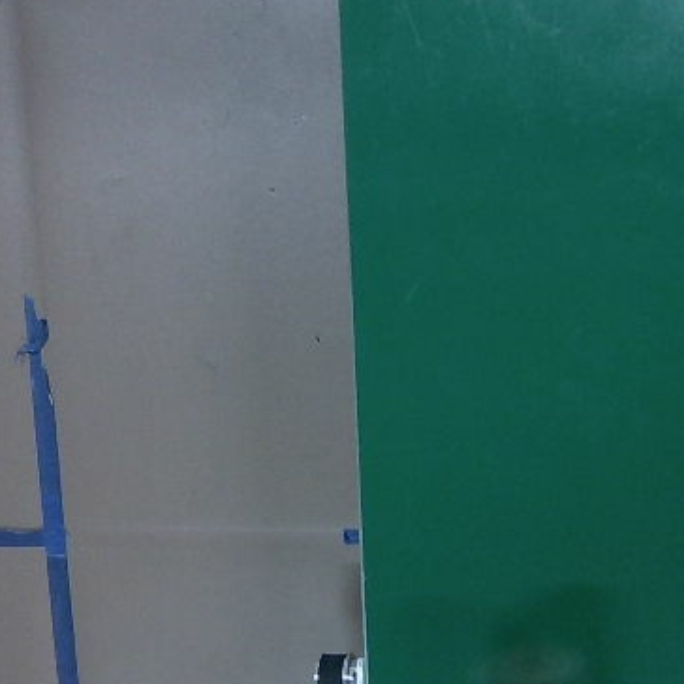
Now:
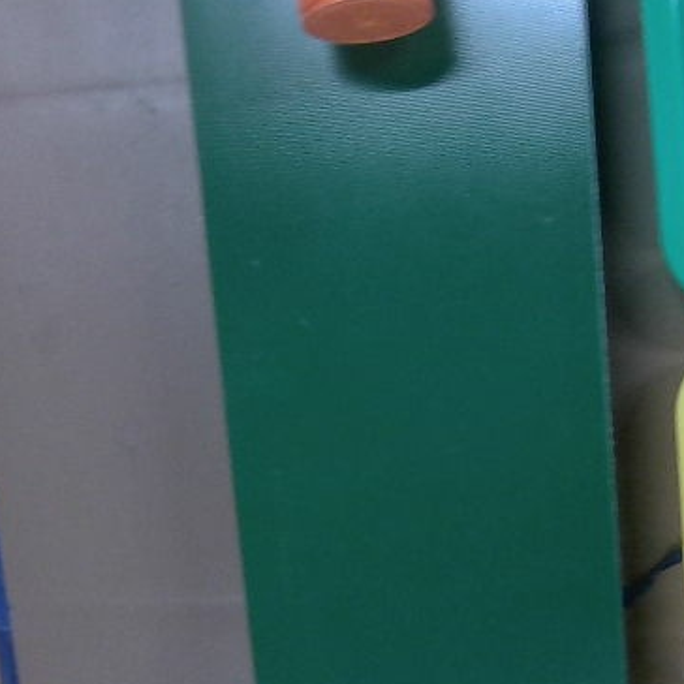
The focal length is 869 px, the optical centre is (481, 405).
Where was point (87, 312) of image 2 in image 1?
[173, 215]
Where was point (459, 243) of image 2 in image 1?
[623, 145]
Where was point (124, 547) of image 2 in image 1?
[199, 471]
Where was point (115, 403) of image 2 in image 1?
[198, 314]
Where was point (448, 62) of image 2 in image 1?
out of view
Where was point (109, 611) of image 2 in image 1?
[178, 539]
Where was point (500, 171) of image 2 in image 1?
[673, 71]
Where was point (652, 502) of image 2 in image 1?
out of view
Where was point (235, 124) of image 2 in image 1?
[388, 3]
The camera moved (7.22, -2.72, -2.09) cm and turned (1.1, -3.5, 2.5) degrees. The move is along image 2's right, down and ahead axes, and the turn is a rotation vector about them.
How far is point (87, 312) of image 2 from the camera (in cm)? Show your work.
In image 1: (173, 215)
Lens distortion: small
Corrected for the turn = (173, 215) rotated by (-1.1, 3.5, -2.5) degrees = (225, 248)
Parallax in x = 225 - 87 = 138 px
Pixels from centre = 225 - 481 = -256 px
Depth = (focal length × move right - pixels from centre × move ahead) / parallax = (869 × 7.22 - (-256) × (-2.09)) / 138 = (6274.18 - 535.04) / 138 = 5739.14 / 138 = 41.6 cm
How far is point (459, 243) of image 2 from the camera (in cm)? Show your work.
In image 1: (623, 145)
Lens distortion: small
Corrected for the turn = (623, 145) rotated by (-1.1, 3.5, -2.5) degrees = (666, 153)
Parallax in x = 666 - 459 = 207 px
Pixels from centre = 666 - 481 = 185 px
Depth = (focal length × move right - pixels from centre × move ahead) / parallax = (869 × 7.22 - 185 × (-2.09)) / 207 = (6274.18 - (-386.65)) / 207 = 6660.83 / 207 = 32.2 cm
